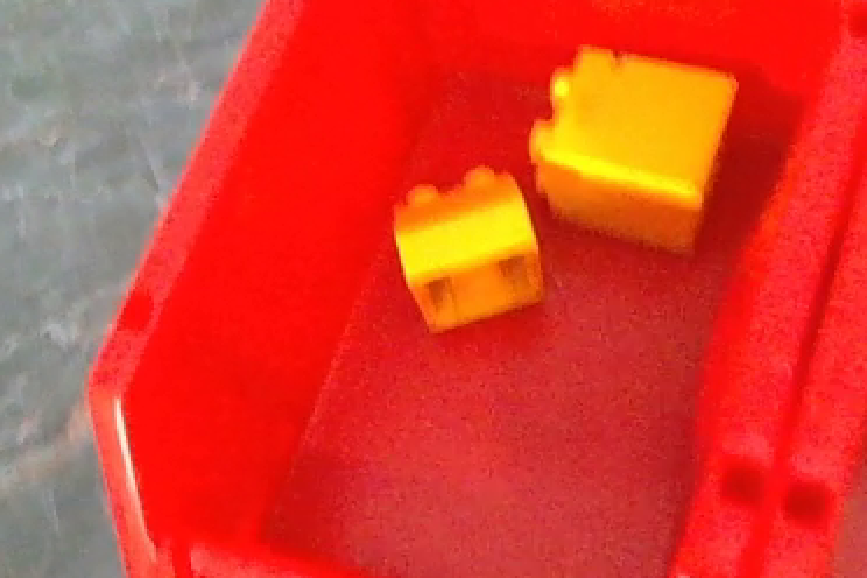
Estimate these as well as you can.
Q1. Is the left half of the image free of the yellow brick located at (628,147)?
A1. yes

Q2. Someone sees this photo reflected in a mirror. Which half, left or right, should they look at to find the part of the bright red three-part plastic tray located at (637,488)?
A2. left

